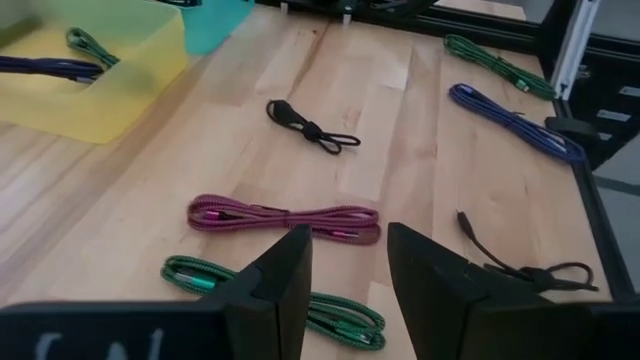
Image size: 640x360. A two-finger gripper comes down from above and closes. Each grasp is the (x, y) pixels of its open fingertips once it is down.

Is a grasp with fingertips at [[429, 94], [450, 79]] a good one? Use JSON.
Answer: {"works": false, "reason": "misses"}

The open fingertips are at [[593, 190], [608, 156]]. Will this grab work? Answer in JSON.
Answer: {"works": false, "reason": "misses"}

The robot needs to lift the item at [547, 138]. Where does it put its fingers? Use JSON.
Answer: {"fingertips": [[521, 151], [542, 123]]}

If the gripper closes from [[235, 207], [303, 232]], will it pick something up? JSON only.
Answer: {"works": false, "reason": "too_narrow"}

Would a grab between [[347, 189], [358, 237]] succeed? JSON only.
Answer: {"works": false, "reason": "off_balance"}

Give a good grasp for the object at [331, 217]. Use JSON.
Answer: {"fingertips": [[284, 238], [287, 204]]}

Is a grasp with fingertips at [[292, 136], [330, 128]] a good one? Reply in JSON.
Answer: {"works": true}

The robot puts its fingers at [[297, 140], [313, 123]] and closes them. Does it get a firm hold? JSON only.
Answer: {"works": true}

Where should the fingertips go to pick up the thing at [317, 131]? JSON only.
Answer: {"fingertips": [[285, 142], [313, 112]]}

